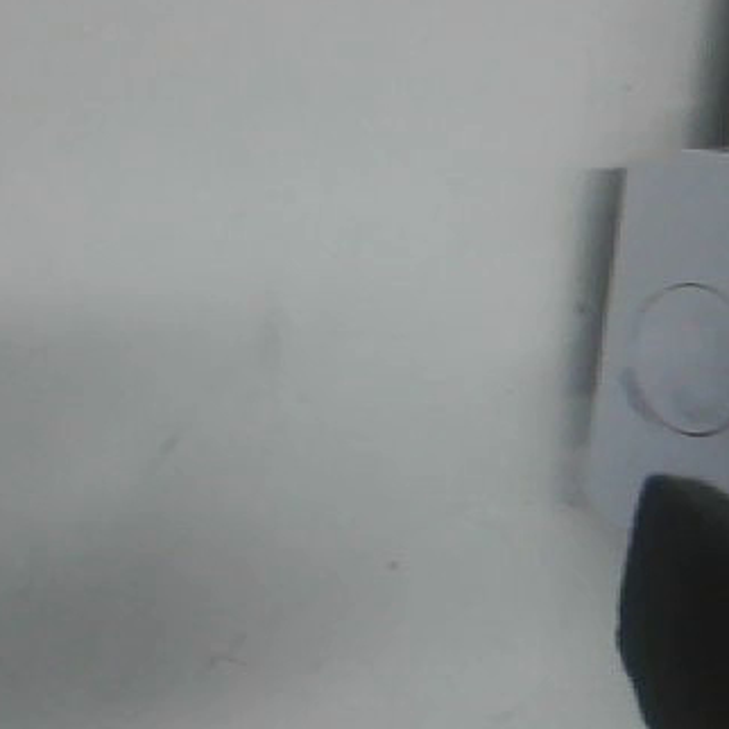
The round button at 689,345 lies ahead of the gripper tips, along the gripper axis, by 0.148 m.
From the hand's current position, the round button at 689,345 is to the right.
